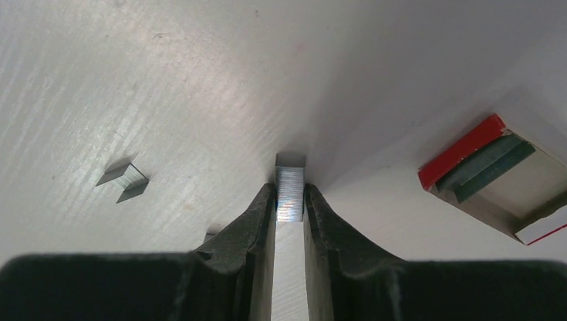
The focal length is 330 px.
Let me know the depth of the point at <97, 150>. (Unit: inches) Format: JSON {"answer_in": 5.6}
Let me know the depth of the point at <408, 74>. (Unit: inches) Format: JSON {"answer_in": 4.3}
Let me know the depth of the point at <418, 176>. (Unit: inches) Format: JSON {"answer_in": 5.5}
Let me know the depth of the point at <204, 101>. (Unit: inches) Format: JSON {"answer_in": 4.8}
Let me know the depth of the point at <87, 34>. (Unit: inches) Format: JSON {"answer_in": 4.2}
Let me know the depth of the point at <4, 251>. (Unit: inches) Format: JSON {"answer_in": 7.9}
